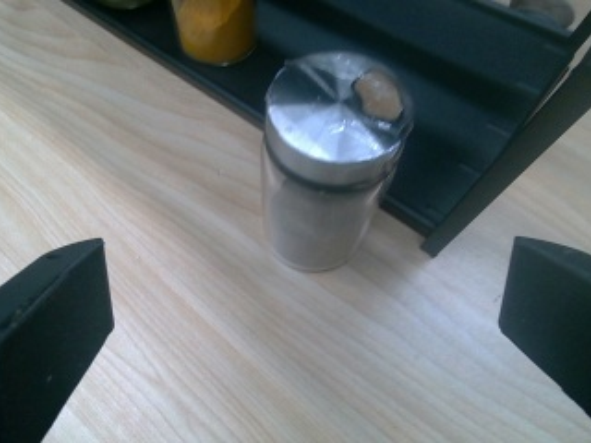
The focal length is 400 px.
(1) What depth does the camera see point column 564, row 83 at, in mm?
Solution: Roughly 130 millimeters.
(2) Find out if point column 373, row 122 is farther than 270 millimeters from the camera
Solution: No.
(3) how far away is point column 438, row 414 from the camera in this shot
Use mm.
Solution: Roughly 211 millimeters.
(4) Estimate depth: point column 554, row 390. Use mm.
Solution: Roughly 221 millimeters.
